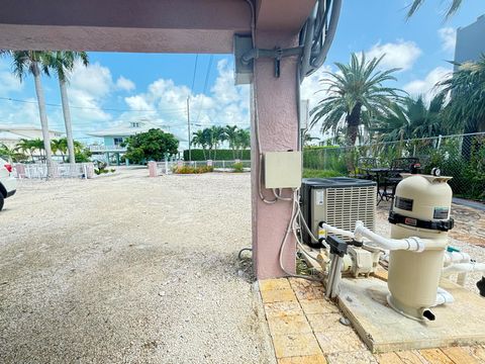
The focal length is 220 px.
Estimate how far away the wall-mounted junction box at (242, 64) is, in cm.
162.3
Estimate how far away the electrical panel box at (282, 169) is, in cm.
165.0
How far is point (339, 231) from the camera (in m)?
1.860
